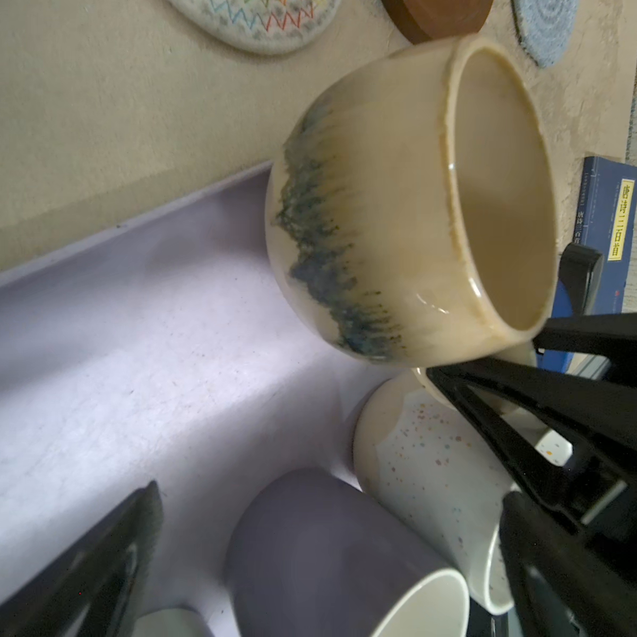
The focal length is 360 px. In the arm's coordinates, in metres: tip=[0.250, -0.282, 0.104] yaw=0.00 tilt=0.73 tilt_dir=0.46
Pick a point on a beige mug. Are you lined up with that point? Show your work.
Beige mug: pixel (414, 208)
Where the gripper would land if lowered vertically: (215, 403)
Offset right in the image ≈ 0.018 m
Offset up in the image ≈ 0.074 m
Image right, in the arm's axes = (cos(yaw), sin(yaw)) = (cos(0.00), sin(0.00)) = (1.000, 0.000)
Image up, in the arm's axes = (-sin(yaw), cos(yaw)) = (0.000, 1.000)
Move = offset right × image right + offset up × image up = 0.018 × (1.000, 0.000) + 0.074 × (0.000, 1.000) = (0.018, 0.074) m
Goal = tip + move = (0.250, -0.282) + (0.018, 0.074) = (0.268, -0.208) m
Distance to move = √(0.018² + 0.074²) = 0.076 m
Lined up (within 0.02 m)? 0.076 ≥ 0.02, so no
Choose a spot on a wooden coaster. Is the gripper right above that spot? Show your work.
Wooden coaster: pixel (424, 20)
Where the gripper would land if lowered vertically: (215, 403)
Offset right in the image ≈ 0.115 m
Offset up in the image ≈ 0.174 m
Image right, in the arm's axes = (cos(yaw), sin(yaw)) = (cos(0.00), sin(0.00)) = (1.000, 0.000)
Image up, in the arm's axes = (-sin(yaw), cos(yaw)) = (0.000, 1.000)
Move = offset right × image right + offset up × image up = 0.115 × (1.000, 0.000) + 0.174 × (0.000, 1.000) = (0.115, 0.174) m
Goal = tip + move = (0.250, -0.282) + (0.115, 0.174) = (0.365, -0.108) m
Distance to move = √(0.115² + 0.174²) = 0.209 m
Lined up (within 0.02 m)? 0.209 ≥ 0.02, so no
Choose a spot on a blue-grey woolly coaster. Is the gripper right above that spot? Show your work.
Blue-grey woolly coaster: pixel (545, 38)
Where the gripper would land if lowered vertically: (215, 403)
Offset right in the image ≈ 0.267 m
Offset up in the image ≈ 0.213 m
Image right, in the arm's axes = (cos(yaw), sin(yaw)) = (cos(0.00), sin(0.00)) = (1.000, 0.000)
Image up, in the arm's axes = (-sin(yaw), cos(yaw)) = (0.000, 1.000)
Move = offset right × image right + offset up × image up = 0.267 × (1.000, 0.000) + 0.213 × (0.000, 1.000) = (0.267, 0.213) m
Goal = tip + move = (0.250, -0.282) + (0.267, 0.213) = (0.517, -0.069) m
Distance to move = √(0.267² + 0.213²) = 0.342 m
Lined up (within 0.02 m)? 0.342 ≥ 0.02, so no
